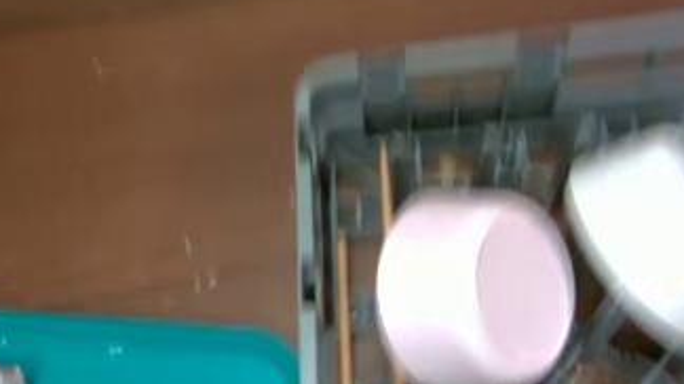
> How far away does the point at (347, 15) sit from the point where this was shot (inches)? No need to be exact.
The depth is 24 inches.
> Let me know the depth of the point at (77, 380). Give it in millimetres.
468 millimetres or so.
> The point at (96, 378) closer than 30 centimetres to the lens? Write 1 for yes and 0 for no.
0
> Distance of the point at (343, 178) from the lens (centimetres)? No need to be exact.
Around 52 centimetres.
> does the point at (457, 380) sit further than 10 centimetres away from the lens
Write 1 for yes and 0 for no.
1
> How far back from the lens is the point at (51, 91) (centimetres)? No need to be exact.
Maybe 61 centimetres.
